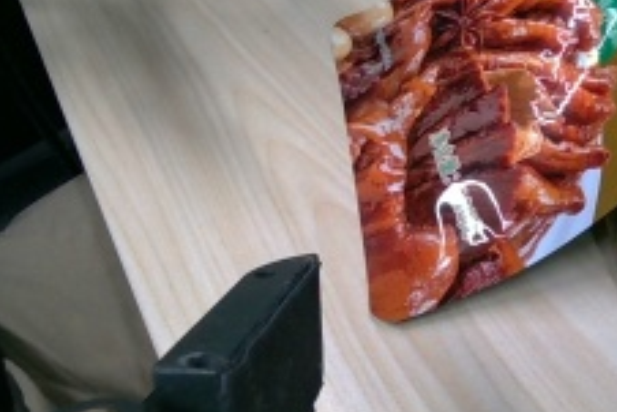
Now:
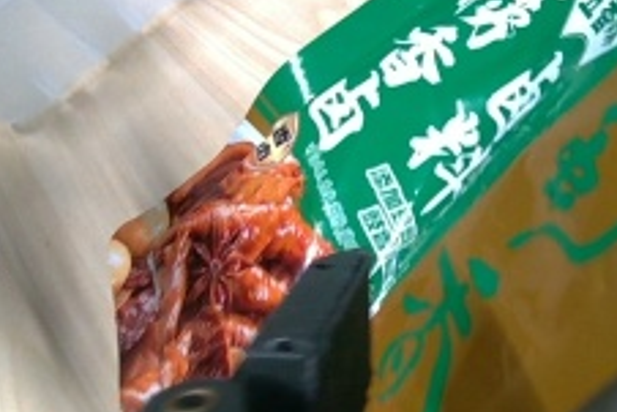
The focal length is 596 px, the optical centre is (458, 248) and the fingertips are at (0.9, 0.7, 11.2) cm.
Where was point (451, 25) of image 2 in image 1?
out of view
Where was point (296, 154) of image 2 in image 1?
out of view
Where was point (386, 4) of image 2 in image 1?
out of view
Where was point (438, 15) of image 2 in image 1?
out of view
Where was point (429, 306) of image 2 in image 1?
out of view
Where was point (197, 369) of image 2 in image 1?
[447, 89]
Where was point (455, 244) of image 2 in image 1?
out of view
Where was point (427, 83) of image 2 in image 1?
out of view
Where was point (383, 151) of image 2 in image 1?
out of view
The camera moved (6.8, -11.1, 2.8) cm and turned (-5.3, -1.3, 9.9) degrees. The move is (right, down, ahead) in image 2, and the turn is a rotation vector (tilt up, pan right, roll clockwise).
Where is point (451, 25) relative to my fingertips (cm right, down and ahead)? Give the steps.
In image 1: out of view, so can't triangulate
Estimated depth ~ 16.7 cm
Right of the camera = (x - centre x) * depth / focal length = (451 - 458) * 16.7 / 596 = -0.2 cm
Down from the camera = (y - centre y) * depth / focal length = (25 - 248) * 16.7 / 596 = -6.2 cm
Offset = (right, down, depth) - fingertips = (-0.2, -6.2, 16.7) - (0.9, 0.7, 11.2) = (-1.1, -6.9, 5.5) cm
Between the fingers? no
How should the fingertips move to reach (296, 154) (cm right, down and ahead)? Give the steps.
In image 1: out of view, so can't triangulate
Estimated depth ~ 18.2 cm
Right of the camera = (x - centre x) * depth / focal length = (296 - 458) * 18.2 / 596 = -4.9 cm
Down from the camera = (y - centre y) * depth / focal length = (154 - 248) * 18.2 / 596 = -2.9 cm
Offset = (right, down, depth) - fingertips = (-4.9, -2.9, 18.2) - (0.9, 0.7, 11.2) = (-5.8, -3.6, 7.0) cm
Between the fingers? no
